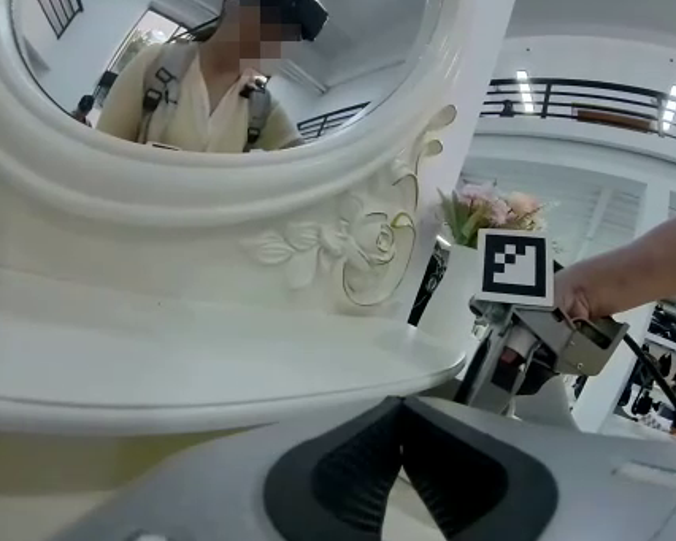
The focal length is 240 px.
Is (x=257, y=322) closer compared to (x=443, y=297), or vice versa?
(x=257, y=322)

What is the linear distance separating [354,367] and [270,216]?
13.6 cm

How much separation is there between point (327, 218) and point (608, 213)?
3472 millimetres

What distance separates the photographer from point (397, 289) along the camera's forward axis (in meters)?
0.339

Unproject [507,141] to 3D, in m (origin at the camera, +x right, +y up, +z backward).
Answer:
(1.657, 1.376, -1.916)

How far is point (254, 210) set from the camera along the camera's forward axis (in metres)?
0.182

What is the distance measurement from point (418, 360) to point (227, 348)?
0.558ft

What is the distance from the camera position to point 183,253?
6.58 inches

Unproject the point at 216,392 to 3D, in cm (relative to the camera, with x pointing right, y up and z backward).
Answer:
(-5.9, -5.6, -10.5)

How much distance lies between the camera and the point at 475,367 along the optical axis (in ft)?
0.675

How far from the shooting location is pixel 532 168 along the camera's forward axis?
182.3 cm

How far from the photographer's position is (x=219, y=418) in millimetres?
94

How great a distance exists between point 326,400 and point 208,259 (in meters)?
0.133

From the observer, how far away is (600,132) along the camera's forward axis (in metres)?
1.127

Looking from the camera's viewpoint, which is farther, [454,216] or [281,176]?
[454,216]

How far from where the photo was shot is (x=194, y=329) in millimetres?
151

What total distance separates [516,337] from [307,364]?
166mm

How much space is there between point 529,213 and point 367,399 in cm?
35.5

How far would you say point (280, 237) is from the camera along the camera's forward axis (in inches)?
8.44

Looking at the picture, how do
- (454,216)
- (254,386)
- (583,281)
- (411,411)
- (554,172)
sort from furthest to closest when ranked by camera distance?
(554,172)
(454,216)
(583,281)
(254,386)
(411,411)

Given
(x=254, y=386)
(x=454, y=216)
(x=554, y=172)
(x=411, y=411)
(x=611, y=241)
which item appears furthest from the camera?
(x=611, y=241)

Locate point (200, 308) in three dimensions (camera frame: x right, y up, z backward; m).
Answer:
(-0.105, -0.028, -0.178)

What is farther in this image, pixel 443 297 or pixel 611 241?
pixel 611 241
